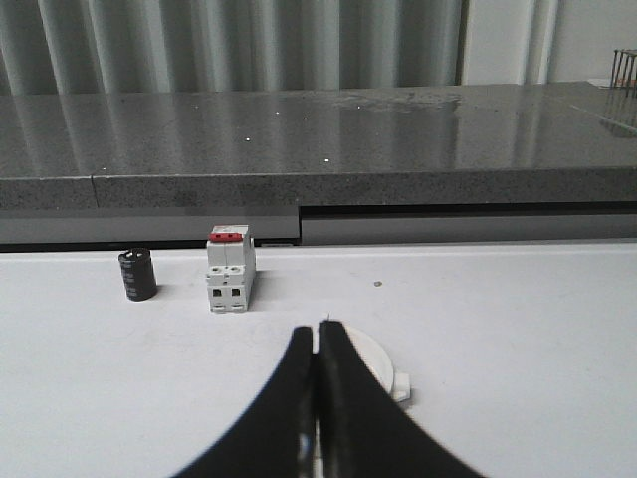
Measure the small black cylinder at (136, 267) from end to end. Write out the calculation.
Physical size ≈ 5.3 cm
Endpoints: (133, 249), (143, 300)
Size in pixels = √((143 − 133)² + (300 − 249)²) = 52 px
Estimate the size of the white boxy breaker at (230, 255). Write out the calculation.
Physical size ≈ 8.3 cm
Endpoints: (230, 225), (230, 311)
Size in pixels = 311 − 225 = 86 px
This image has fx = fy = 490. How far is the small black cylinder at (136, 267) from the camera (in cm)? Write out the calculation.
Depth = focal length × physical size / size in pixels = 490 × 5.3 / 52 = 49.9 cm
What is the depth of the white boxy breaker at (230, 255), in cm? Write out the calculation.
Depth = focal length × physical size / size in pixels = 490 × 8.3 / 86 = 47.3 cm
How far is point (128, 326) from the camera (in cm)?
45.8
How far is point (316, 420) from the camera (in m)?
0.09
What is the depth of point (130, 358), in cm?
41.6
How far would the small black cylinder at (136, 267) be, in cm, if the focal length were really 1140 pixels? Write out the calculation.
Depth = focal length × physical size / size in pixels = 1140 × 5.3 / 52 = 116.2 cm
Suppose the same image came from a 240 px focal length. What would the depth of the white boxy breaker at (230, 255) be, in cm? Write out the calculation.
Depth = focal length × physical size / size in pixels = 240 × 8.3 / 86 = 23.2 cm
